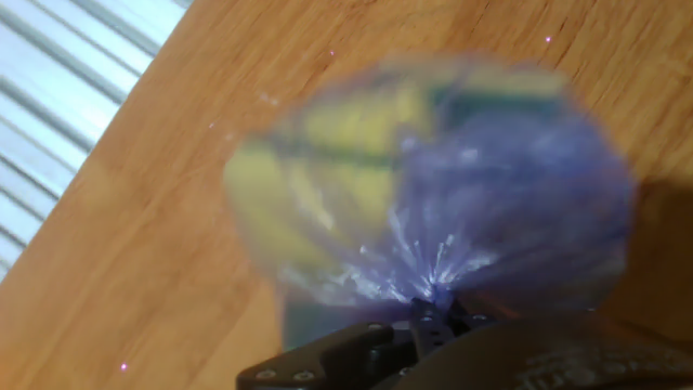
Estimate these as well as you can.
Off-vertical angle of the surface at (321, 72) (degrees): 90
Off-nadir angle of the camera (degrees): 4
